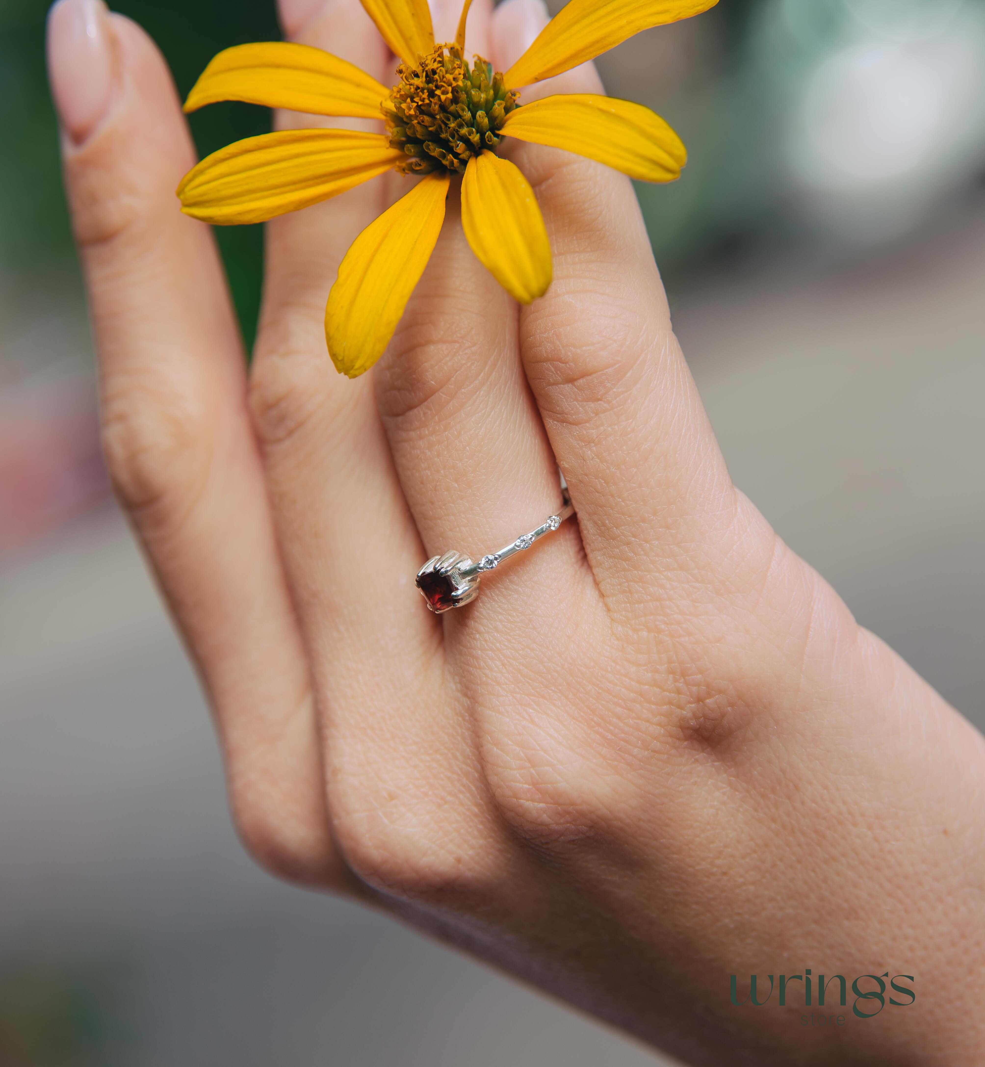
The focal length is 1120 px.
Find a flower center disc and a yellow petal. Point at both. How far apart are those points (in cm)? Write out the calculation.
Flower center disc: pixel (446, 111), depth ≈ 12.3 cm
Yellow petal: pixel (281, 173), depth ≈ 12.4 cm
Gap in the image plane ≈ 1.9 cm
Depth gap = 12.4 - 12.3 = 0.1 cm
Straight-line distance = sqrt(gap in the image plane^2 + depth gap^2) = sqrt(1.9^2 + 0.1^2) = 1.9 cm
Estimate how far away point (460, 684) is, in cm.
13.9
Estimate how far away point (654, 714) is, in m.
0.13
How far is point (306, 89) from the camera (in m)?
0.13
